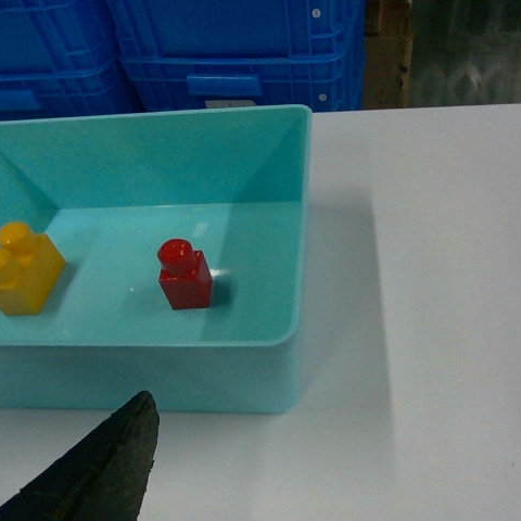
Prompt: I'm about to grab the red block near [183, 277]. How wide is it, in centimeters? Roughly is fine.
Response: It's about 4 centimeters across.

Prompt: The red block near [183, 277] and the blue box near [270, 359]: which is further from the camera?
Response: The red block lies farther out.

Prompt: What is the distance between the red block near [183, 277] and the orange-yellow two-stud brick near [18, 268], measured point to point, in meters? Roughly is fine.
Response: Around 0.14 meters, point to point.

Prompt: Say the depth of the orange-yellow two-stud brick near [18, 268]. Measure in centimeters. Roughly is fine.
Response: Around 34 centimeters.

